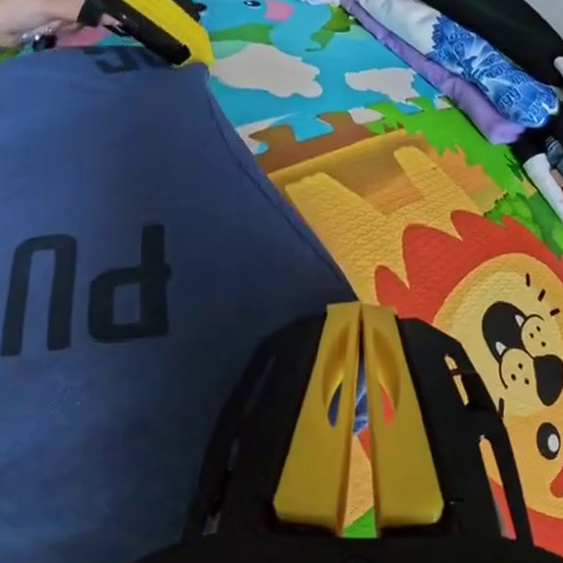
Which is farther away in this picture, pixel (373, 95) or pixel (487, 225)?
Pixel (373, 95)
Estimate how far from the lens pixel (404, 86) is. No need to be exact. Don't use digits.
Four hundred forty-eight millimetres
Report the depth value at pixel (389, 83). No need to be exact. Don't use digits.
Four hundred thirty-nine millimetres
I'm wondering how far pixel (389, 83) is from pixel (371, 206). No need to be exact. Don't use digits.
Two hundred seventy millimetres
